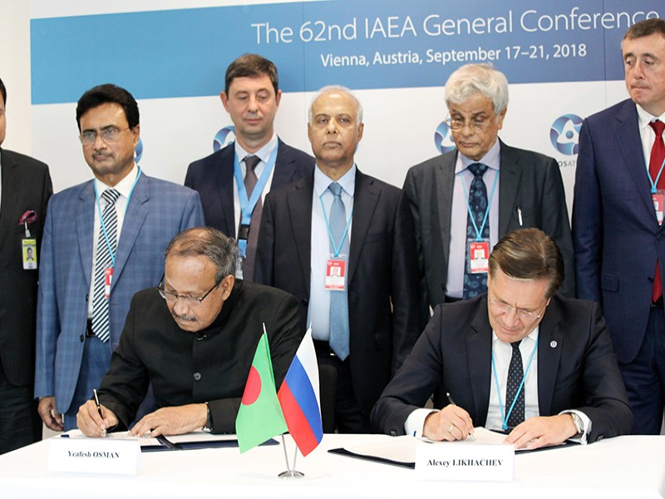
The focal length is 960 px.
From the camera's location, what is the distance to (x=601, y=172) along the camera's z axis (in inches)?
164

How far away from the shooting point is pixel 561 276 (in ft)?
10.4

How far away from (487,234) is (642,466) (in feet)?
5.91

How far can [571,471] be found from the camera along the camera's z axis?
8.22ft

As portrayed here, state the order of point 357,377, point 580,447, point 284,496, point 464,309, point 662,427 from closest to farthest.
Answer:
point 284,496 → point 580,447 → point 464,309 → point 357,377 → point 662,427

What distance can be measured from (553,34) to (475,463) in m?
3.17

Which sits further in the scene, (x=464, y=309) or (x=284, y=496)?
(x=464, y=309)

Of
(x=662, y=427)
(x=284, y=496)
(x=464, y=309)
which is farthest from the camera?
(x=662, y=427)

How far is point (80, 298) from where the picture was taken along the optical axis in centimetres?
417

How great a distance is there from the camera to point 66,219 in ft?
14.2

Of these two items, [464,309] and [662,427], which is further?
[662,427]

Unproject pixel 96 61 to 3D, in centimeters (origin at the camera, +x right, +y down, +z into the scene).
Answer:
(-134, -107, 541)

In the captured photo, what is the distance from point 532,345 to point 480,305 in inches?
9.2

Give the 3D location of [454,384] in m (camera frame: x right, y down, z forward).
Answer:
(0.42, 0.46, 3.30)

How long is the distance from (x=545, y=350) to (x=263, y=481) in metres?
1.20

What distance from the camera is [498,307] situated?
3124 mm

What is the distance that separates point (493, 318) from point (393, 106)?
7.22 ft

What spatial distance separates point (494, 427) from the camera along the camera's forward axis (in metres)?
3.24

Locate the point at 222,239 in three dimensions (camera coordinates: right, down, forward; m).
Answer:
(-0.39, -0.04, 3.41)

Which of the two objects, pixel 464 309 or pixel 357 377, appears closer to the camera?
pixel 464 309

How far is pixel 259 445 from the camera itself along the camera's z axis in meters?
2.97

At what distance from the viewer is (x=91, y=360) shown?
164 inches

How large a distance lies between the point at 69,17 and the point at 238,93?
136 cm
